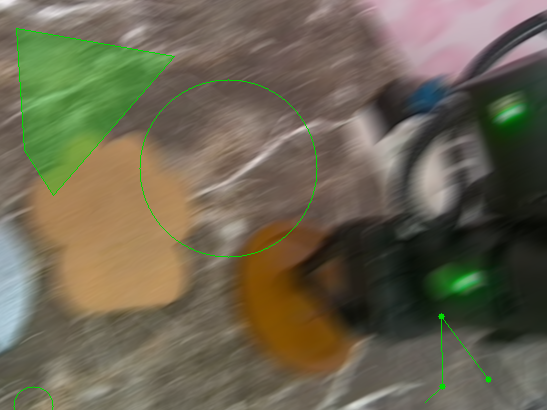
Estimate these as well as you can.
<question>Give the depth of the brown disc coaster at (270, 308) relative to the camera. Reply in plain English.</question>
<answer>It's 35.7 centimetres away.</answer>
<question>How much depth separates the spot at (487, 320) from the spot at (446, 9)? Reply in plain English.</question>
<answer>Estimated 33.2 centimetres.</answer>
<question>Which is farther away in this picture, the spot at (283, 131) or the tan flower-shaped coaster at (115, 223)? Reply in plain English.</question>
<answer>My answer is the spot at (283, 131).</answer>
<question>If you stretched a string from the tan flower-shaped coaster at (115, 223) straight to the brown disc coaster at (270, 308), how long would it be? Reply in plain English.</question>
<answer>The distance is about 12.4 centimetres.</answer>
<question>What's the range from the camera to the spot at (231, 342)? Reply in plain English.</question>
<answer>Somewhere near 34.2 centimetres.</answer>
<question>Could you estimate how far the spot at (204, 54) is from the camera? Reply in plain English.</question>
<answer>About 42.9 centimetres.</answer>
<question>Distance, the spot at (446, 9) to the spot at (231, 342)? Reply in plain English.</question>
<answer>Approximately 45.3 centimetres.</answer>
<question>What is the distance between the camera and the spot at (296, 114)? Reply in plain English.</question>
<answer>Approximately 45.9 centimetres.</answer>
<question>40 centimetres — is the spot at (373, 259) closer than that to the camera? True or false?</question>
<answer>true</answer>
